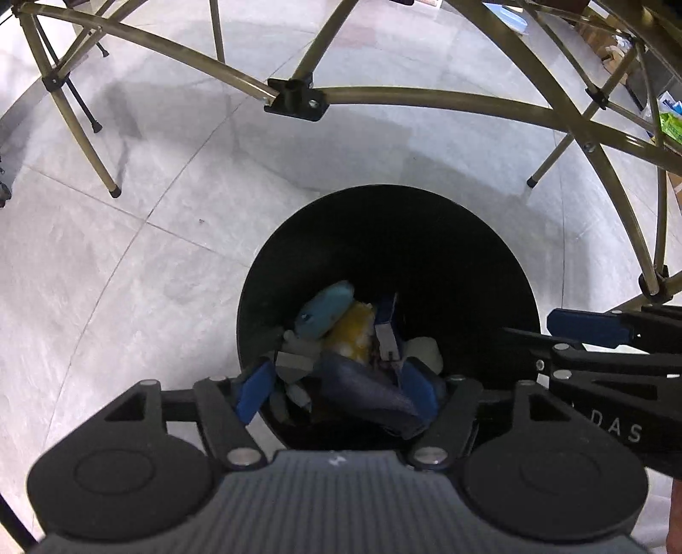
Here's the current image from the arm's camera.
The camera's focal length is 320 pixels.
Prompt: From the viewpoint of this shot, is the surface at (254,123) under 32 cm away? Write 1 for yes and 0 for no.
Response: 0

